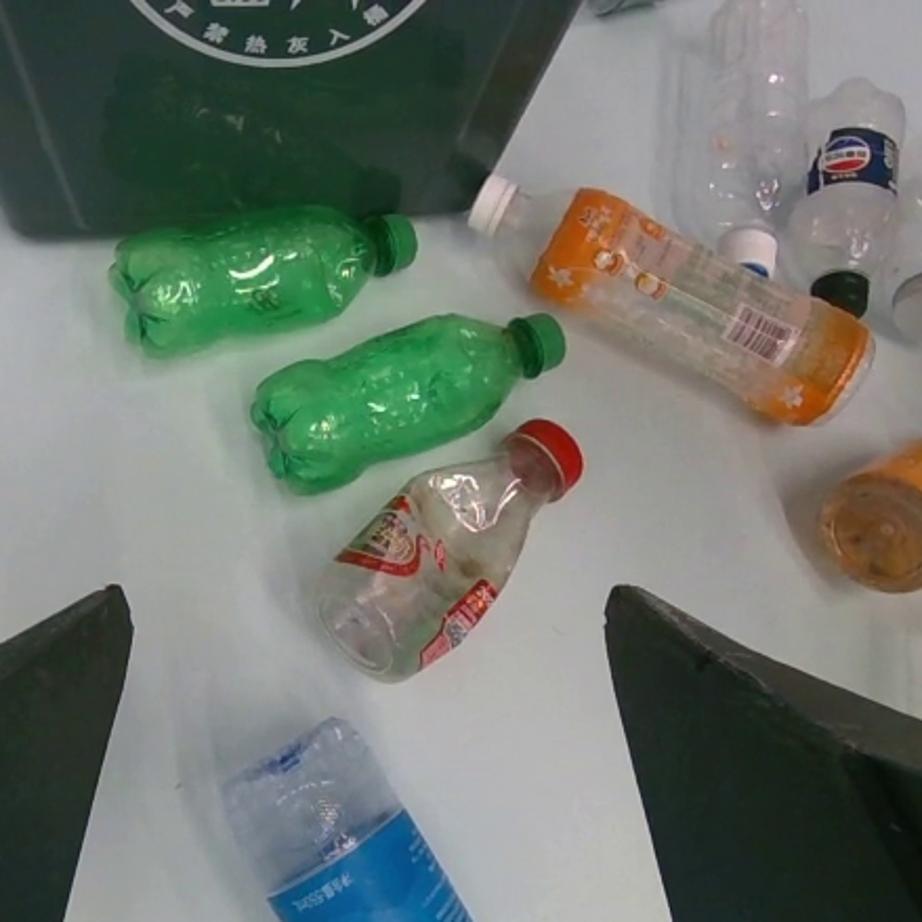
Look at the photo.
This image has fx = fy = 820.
Operator: Going by the image alone, is the small orange-filled bottle at pixel (902, 524) on the right or the left of the red cap at pixel (547, 435)?
Robot: Right
Operator: The small orange-filled bottle at pixel (902, 524) is where the orange tea bottle at pixel (589, 253) has to end up. Which way does it move, left or right?
Robot: Right
Operator: On screen, must the small orange-filled bottle at pixel (902, 524) move down or up to reach the orange tea bottle at pixel (589, 253)?
Robot: Up
Operator: In screen terms, is the orange tea bottle at pixel (589, 253) up or down from the red cap at pixel (547, 435)?
Robot: Up
